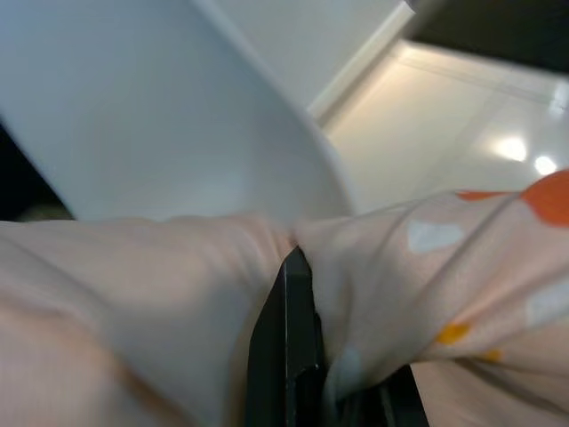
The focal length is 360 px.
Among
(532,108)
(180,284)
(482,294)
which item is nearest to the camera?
(482,294)

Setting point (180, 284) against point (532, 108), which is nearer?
point (180, 284)

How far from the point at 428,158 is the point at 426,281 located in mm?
941

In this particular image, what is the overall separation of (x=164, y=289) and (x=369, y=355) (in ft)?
0.187

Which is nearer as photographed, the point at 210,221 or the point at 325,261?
the point at 325,261

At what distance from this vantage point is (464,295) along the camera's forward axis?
0.064 m

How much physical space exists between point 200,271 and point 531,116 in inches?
41.49

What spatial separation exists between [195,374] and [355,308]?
39 mm

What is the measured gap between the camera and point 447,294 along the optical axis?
0.064m

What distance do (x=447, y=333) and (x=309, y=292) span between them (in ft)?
0.090

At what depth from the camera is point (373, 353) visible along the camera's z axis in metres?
0.065

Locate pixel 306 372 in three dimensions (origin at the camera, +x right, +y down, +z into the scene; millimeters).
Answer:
(4, 29, 65)

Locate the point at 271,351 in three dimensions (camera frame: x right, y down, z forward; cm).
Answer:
(-0.3, 2.8, 7.0)

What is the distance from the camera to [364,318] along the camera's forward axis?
0.228ft

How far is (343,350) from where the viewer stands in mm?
68

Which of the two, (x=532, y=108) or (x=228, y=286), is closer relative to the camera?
(x=228, y=286)

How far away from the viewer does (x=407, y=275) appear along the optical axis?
0.227 feet

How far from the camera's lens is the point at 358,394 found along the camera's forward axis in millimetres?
63

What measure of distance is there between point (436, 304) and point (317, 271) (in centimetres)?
2.6

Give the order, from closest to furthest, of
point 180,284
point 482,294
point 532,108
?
point 482,294 < point 180,284 < point 532,108

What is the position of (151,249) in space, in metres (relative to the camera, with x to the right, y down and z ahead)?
(-0.040, 0.012, 0.108)

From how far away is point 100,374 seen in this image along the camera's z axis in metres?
0.079

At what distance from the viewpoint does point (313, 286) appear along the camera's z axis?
0.259 feet
